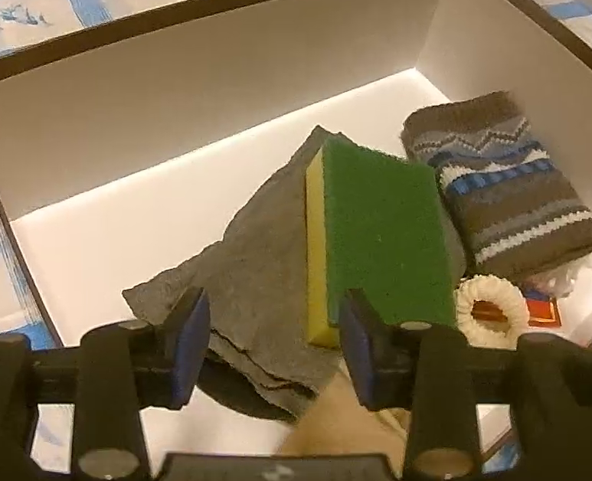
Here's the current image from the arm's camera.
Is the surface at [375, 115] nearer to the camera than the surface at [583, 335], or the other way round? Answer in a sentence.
In this photo, of the surface at [583, 335] and the surface at [375, 115], the one closer to the camera is the surface at [583, 335].
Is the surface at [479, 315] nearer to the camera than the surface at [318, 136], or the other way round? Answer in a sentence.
In this photo, of the surface at [318, 136] and the surface at [479, 315], the one closer to the camera is the surface at [479, 315].
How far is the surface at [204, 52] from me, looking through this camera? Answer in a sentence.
The distance from the camera to the surface at [204, 52] is 30.6 cm.
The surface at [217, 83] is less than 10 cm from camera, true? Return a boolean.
false
